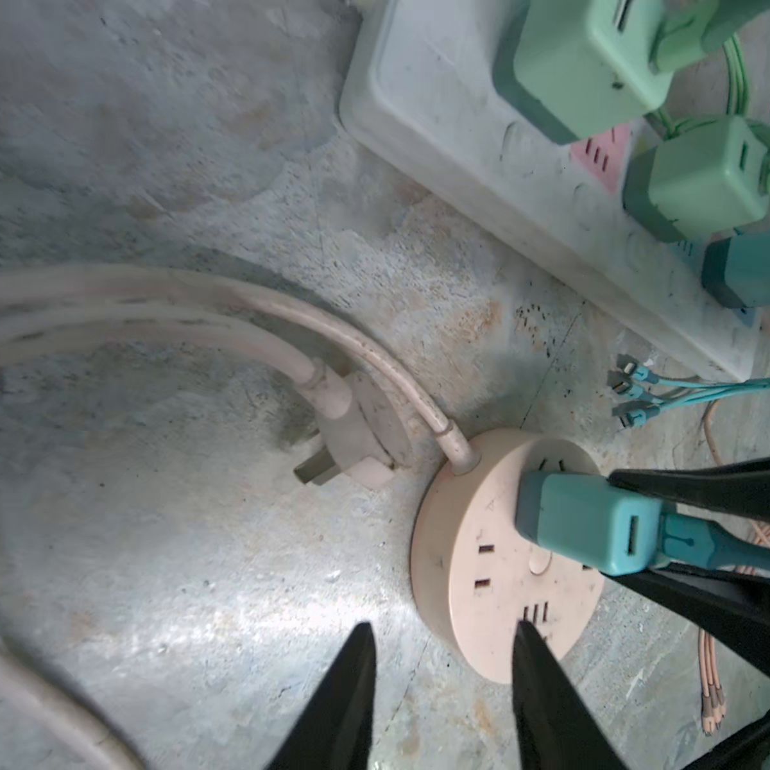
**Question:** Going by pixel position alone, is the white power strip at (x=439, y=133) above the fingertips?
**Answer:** yes

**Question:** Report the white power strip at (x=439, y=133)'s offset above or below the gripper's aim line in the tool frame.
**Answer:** 9.6 centimeters up

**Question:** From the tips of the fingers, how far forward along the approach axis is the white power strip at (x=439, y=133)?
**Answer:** 10.3 centimeters

